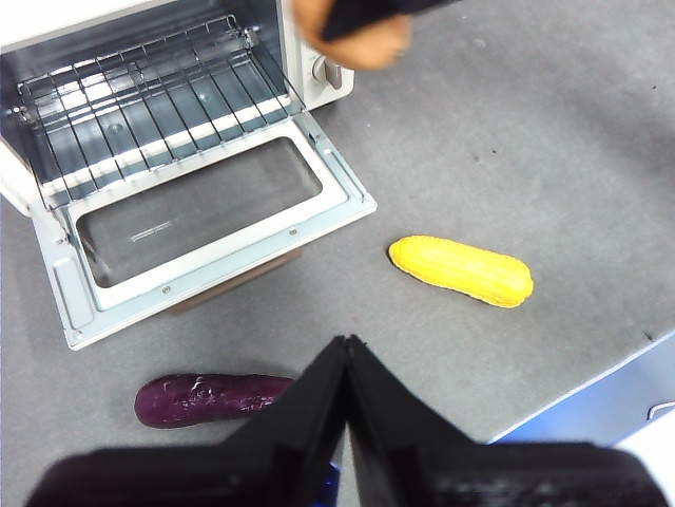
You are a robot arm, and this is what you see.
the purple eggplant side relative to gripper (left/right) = left
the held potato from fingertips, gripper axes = right: 0.6 cm / up: 9.0 cm / forward: 16.4 cm
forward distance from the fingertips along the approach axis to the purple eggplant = 21.2 cm
